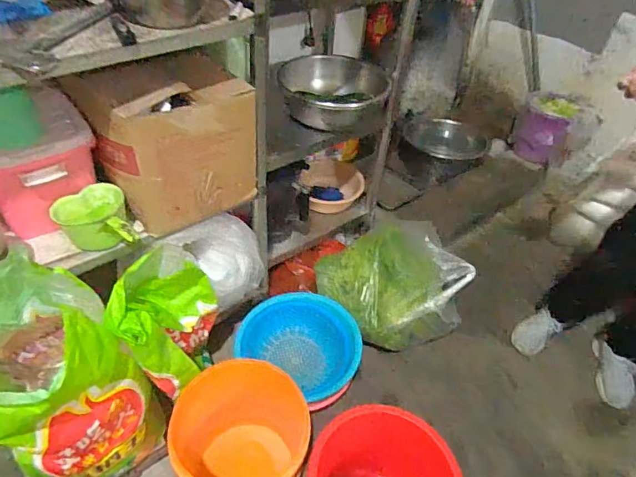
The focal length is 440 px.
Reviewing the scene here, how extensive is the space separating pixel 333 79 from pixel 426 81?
947 mm

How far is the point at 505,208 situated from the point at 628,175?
0.606 metres

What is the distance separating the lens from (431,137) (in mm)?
2291

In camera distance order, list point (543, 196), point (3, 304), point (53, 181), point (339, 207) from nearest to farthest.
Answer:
point (3, 304), point (53, 181), point (339, 207), point (543, 196)

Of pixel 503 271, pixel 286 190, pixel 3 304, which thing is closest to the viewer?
pixel 3 304

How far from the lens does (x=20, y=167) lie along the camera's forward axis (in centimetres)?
95.2

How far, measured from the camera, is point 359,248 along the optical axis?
1.568 meters

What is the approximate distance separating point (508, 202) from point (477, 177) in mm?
221

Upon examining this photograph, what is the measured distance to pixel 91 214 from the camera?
3.521 ft

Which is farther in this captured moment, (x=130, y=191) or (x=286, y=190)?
(x=286, y=190)

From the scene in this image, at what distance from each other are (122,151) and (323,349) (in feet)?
2.683

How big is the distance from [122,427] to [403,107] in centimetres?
193.2

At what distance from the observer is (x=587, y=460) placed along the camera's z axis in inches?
51.90

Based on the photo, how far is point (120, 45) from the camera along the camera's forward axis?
2.675 feet

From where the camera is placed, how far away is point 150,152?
92.5 centimetres

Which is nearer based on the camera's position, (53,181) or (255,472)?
(53,181)

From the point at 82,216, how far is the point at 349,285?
813 millimetres

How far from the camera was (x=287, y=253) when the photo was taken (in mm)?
1669

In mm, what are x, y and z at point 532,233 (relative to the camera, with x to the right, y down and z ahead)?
(942, -21, 1932)

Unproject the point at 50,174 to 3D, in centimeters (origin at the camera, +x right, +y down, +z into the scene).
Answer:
(-59.7, -14.3, 98.2)

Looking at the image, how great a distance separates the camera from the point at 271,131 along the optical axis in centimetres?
150.7

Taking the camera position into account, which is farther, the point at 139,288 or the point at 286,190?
the point at 286,190

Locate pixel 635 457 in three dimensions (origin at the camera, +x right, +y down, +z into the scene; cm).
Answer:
(96.3, 66.4, 133.3)
